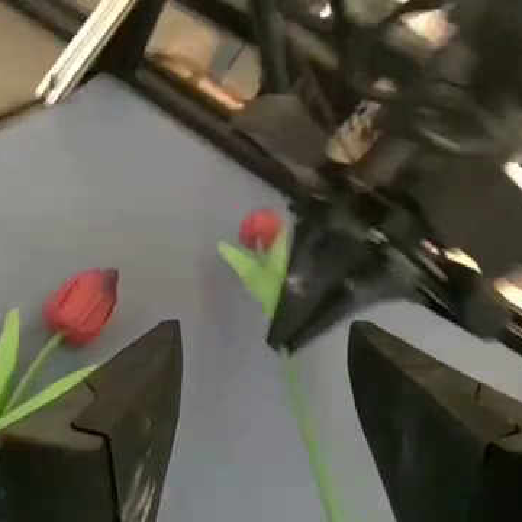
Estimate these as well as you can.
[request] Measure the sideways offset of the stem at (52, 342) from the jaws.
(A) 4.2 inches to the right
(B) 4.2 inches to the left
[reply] B
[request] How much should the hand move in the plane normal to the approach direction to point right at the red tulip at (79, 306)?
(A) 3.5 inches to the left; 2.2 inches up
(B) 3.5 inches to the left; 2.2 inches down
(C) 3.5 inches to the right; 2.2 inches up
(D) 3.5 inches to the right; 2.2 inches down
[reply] B
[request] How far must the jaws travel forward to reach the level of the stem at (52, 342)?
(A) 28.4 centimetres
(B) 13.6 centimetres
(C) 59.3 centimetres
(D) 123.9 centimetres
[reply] B
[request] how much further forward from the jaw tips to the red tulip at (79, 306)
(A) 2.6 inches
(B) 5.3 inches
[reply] B
